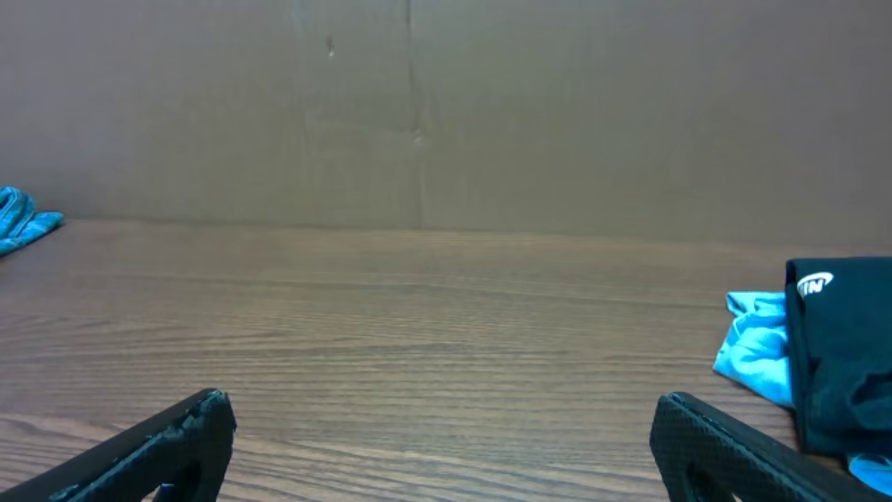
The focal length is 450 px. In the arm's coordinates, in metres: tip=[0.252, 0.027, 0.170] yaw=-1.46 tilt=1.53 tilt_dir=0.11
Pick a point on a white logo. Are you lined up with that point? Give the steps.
White logo: at (813, 283)
Spot straight below the gripper: below the image
Error right in the image ≈ 0.289 m
Error up in the image ≈ 0.235 m
Image right, in the arm's axes = (cos(yaw), sin(yaw)) = (cos(-1.46), sin(-1.46)) = (0.111, -0.994)
Image up, in the arm's axes = (-sin(yaw), cos(yaw)) = (0.994, 0.111)
Move = error right × image right + error up × image up = 0.289 × (0.111, -0.994) + 0.235 × (0.994, 0.111) = (0.266, -0.261) m
Target = tip + move = (0.252, 0.027) + (0.266, -0.261) = (0.518, -0.234) m
Length of the move = √(0.266² + (-0.261)²) = 0.373 m
Lined up (within 0.02 m)? 0.373 ≥ 0.02, so no
